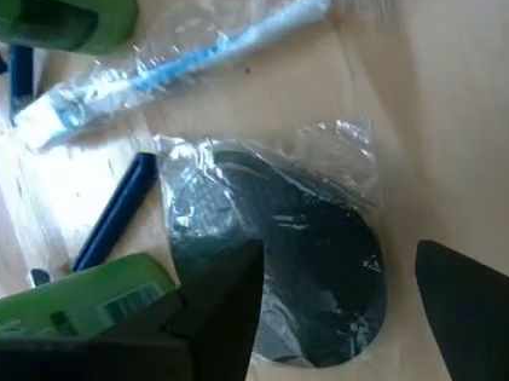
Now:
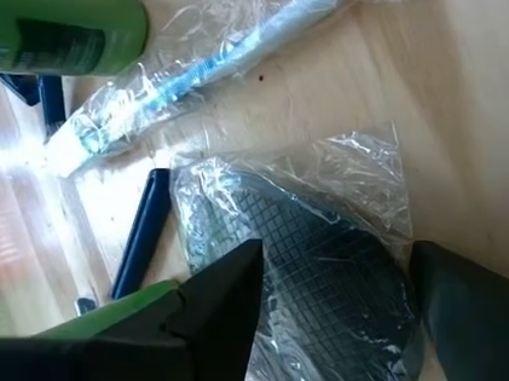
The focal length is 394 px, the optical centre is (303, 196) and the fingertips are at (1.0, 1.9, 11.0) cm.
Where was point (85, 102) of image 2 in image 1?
[64, 78]
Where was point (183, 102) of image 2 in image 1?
[173, 85]
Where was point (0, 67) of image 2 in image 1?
out of view
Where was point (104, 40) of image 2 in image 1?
[97, 21]
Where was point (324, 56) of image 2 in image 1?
[307, 58]
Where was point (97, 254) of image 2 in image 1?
[55, 230]
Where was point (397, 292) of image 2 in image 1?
[368, 252]
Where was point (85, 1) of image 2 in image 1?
out of view
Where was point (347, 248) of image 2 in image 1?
[327, 217]
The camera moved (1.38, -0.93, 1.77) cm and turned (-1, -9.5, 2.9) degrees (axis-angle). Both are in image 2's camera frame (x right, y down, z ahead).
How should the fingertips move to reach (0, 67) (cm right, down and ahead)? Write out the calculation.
Same point in image 1: out of view, so can't triangulate
Estimated depth ~ 12.1 cm
Right of the camera ~ -9.5 cm
Down from the camera ~ -4.0 cm
Offset = (right, down, depth) - fingertips = (-9.5, -4.0, 12.1) - (1.0, 1.9, 11.0) = (-10.5, -5.9, 1.1) cm
Between the fingers? no
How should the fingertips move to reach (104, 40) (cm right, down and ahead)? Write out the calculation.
Same point in image 1: (97, 21)
Lens distortion: small
Corrected for the turn = (97, 21) rotated by (1, 9.5, -2.9) degrees = (165, 34)
Shift in x = 165 - 104 = 61 px
Pixels from centre = 165 - 303 = -138 px
Depth = (focal length * move right - pixels from centre * move ahead) / shift = (394 * 1.38 - (-138) * 1.77) / 61 = (543.72 - (-244.26)) / 61 = 787.98 / 61 = 12.9 cm
Right of the camera = (x - centre x) * depth / focal length = (104 - 303) * 12.9 / 394 = -6.5 cm
Down from the camera = (y - centre y) * depth / focal length = (40 - 196) * 12.9 / 394 = -5.1 cm
Offset = (right, down, depth) - fingertips = (-6.5, -5.1, 12.9) - (1.0, 1.9, 11.0) = (-7.5, -7.0, 1.9) cm
Between the fingers? no
